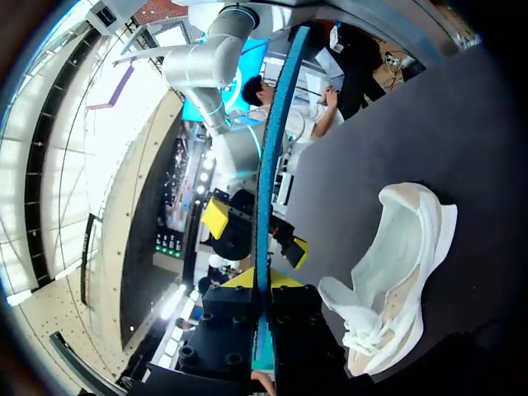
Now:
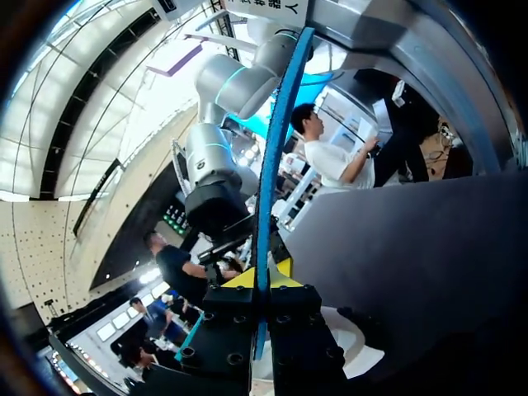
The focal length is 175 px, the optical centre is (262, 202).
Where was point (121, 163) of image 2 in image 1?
[96, 216]
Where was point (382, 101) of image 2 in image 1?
[324, 50]
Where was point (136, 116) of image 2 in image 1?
[91, 165]
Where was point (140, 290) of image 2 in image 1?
[167, 326]
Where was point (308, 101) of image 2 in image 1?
[253, 74]
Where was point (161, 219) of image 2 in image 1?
[154, 251]
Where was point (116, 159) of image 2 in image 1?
[90, 214]
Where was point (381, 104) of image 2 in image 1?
[324, 53]
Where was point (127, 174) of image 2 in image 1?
[106, 223]
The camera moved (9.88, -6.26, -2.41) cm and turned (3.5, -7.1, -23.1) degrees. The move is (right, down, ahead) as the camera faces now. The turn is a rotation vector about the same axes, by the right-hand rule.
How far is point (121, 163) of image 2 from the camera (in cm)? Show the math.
In image 1: (96, 216)
Lens distortion: too large to triangulate
Depth ≈ 505.2 cm
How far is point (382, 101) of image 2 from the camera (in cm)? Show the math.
In image 1: (324, 50)
Lens distortion: too large to triangulate
Depth ≈ 79.9 cm
